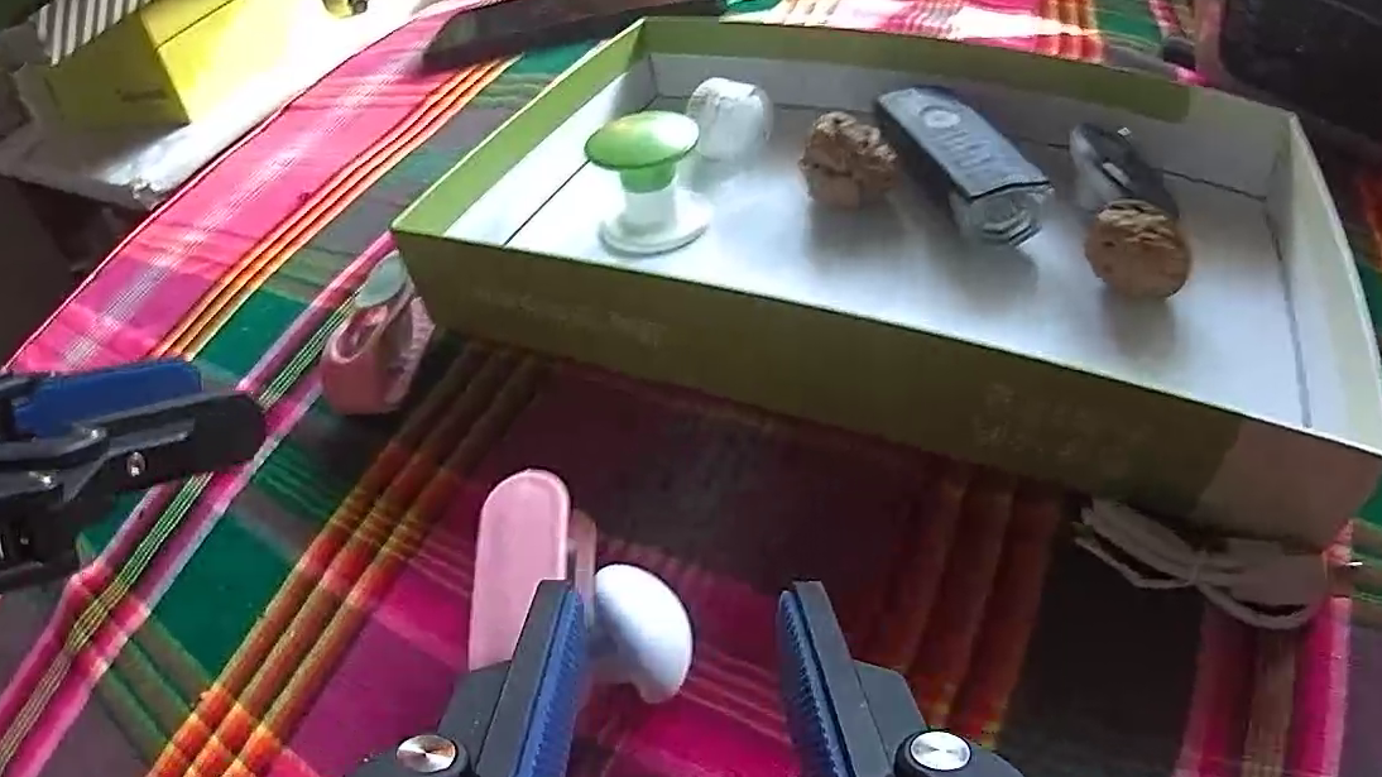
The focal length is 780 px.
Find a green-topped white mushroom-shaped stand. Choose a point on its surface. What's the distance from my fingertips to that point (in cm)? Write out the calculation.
Where the fingertips would meet: at (678, 624), depth ~ 12.9 cm
Green-topped white mushroom-shaped stand: at (639, 145), depth ~ 21.0 cm
Forward = object depth - fingertip depth = 21.0 - 12.9 = 8.1 cm
Right of the fingertips ~ -1.0 cm
Down from the fingertips ~ -11.0 cm
Total distance = sqrt(forward**2 + right**2 + down**2) = sqrt(8.1**2 + (-1.0)**2 + (-11.0)**2) = 13.7 cm
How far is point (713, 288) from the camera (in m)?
0.157
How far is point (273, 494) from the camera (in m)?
0.192
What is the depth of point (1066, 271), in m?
0.195
